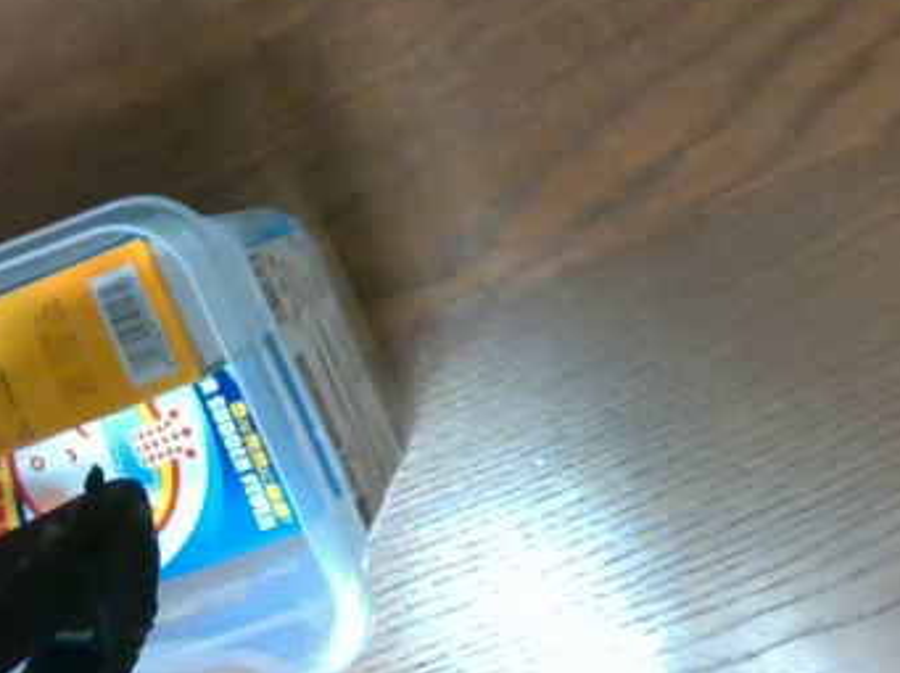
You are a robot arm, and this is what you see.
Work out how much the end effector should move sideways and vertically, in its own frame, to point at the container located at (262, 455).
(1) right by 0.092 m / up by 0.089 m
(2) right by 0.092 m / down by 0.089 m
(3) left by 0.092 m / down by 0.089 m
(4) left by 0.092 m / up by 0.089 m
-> 3
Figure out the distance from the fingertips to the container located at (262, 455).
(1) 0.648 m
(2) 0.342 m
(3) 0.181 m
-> 3
